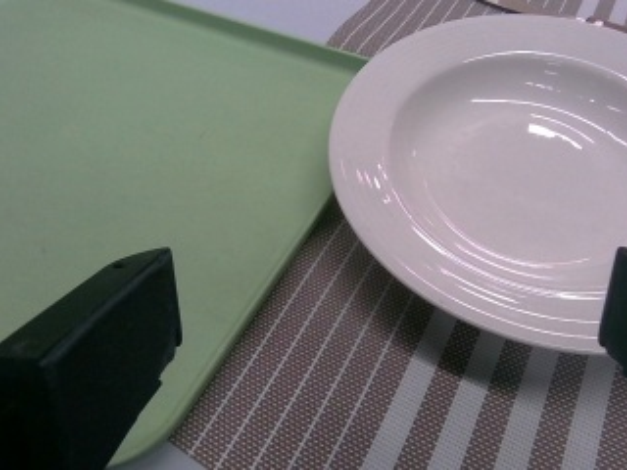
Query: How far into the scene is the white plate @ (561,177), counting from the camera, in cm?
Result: 22.2 cm
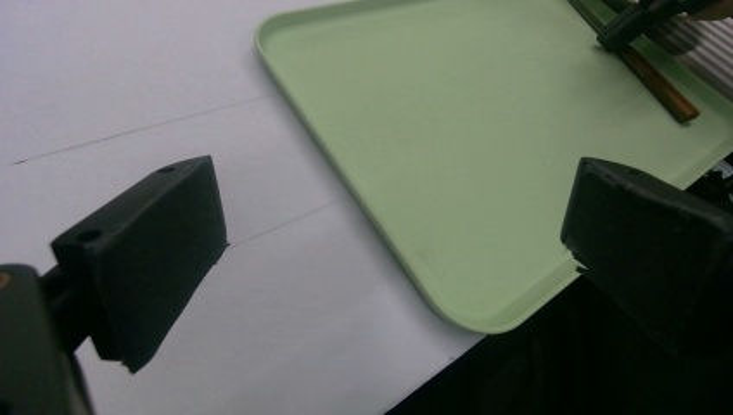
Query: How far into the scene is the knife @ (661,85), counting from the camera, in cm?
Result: 34.3 cm
